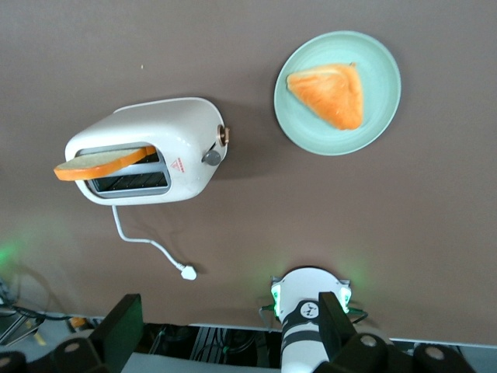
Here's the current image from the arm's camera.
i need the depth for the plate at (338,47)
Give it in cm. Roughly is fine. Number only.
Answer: 47
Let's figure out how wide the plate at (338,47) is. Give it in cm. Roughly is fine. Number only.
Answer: 20
